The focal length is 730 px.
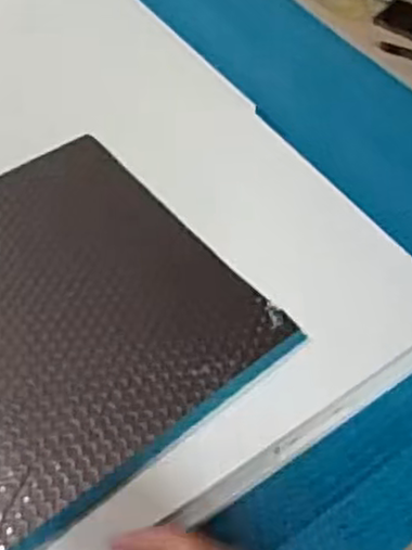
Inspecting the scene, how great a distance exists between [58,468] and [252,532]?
168 mm

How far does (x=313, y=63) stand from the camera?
98.4cm

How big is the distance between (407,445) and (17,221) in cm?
42.9

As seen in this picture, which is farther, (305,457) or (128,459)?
(305,457)

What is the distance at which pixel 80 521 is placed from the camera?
22.77 inches

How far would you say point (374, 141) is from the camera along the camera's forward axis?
89.8cm

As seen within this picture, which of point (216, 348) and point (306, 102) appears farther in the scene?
point (306, 102)

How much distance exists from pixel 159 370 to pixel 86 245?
0.157 meters

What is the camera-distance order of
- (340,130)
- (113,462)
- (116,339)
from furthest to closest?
(340,130), (116,339), (113,462)

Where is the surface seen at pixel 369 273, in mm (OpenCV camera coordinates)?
(164, -3, 747)

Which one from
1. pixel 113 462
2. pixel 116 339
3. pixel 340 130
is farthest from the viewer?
pixel 340 130

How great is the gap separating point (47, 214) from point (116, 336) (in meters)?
0.167

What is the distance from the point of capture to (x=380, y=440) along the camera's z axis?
27.41 inches

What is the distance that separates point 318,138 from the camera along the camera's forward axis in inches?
36.13

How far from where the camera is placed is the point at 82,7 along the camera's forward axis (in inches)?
39.32

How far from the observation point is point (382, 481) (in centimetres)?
67.4

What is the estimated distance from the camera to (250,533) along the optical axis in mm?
637

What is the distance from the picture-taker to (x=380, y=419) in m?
0.706

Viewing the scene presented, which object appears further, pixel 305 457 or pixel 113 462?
pixel 305 457

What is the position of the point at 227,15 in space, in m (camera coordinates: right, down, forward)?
(0.032, -0.384, 1.046)

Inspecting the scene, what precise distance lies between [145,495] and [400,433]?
24.8cm

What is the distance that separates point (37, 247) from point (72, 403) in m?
0.174

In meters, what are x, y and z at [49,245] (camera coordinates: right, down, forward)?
(-0.155, -0.030, 0.728)
